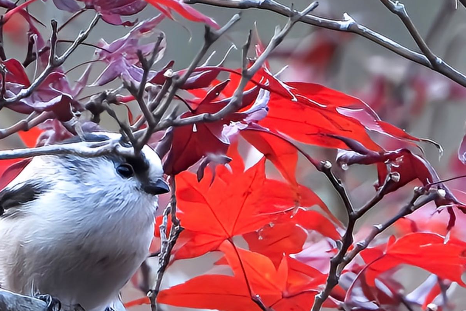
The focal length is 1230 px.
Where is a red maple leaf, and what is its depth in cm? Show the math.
Location: (244, 299)
Endpoints: (131, 304), (316, 293)
Span in pixels = √((316 − 131)² + (304 − 293)²) = 185 px
Real span ≈ 5.8 cm
Depth = focal length × real span / span in pixels = 1230 × 5.8 / 185 = 38.6 cm
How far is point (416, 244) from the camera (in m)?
0.379
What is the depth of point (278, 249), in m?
0.398
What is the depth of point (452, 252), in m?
0.378
